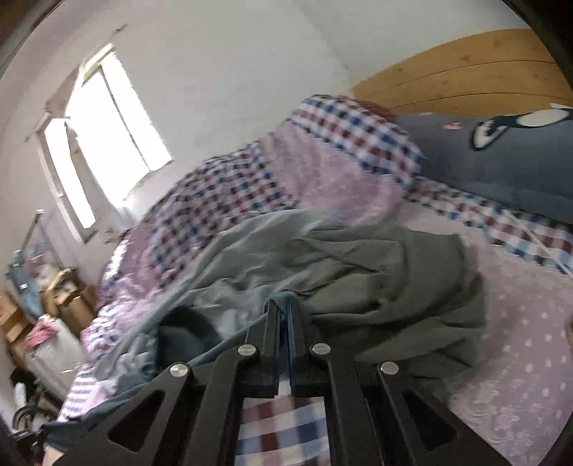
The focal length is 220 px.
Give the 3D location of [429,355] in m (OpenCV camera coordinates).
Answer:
(0.140, 0.102, 0.158)

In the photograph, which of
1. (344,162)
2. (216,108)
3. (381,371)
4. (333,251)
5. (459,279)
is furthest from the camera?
(216,108)

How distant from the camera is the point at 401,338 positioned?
0.174m

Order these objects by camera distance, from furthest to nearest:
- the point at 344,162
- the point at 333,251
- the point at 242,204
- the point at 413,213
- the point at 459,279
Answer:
1. the point at 242,204
2. the point at 344,162
3. the point at 413,213
4. the point at 333,251
5. the point at 459,279

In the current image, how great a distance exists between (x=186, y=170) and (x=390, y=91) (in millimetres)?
1125

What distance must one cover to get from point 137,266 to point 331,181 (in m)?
0.764

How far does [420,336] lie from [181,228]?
0.755 m

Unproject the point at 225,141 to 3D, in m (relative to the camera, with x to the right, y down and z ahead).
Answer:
(-0.305, -0.575, 1.053)

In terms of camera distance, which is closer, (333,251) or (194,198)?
(333,251)

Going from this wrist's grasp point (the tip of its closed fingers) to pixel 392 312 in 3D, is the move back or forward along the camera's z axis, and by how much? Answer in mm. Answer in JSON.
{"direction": "forward", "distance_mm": 59}

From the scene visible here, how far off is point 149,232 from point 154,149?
0.680 m

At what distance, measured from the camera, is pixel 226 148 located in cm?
106.7

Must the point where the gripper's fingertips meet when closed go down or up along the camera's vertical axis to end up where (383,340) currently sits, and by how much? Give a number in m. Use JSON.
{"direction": "down", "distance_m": 0.053}

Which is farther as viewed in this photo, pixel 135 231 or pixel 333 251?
pixel 135 231

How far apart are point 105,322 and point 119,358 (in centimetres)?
27.8

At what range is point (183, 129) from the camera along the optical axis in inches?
39.12

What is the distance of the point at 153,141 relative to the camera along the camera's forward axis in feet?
3.485

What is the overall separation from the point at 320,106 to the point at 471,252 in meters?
0.560

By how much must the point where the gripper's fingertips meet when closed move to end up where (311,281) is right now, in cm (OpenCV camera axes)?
(4.4, 1.5, 21.5)

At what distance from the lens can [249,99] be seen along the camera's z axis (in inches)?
38.74

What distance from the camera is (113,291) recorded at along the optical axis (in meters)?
0.767

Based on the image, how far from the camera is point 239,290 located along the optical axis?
19.55 inches

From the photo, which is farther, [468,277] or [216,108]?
[216,108]

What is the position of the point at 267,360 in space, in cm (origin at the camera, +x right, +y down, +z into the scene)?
(-0.6, 4.2, 7.5)

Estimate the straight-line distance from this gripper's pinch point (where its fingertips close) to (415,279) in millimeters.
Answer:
154

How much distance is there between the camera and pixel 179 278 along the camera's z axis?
1.985 feet

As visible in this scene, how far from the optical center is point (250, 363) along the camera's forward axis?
0.241ft
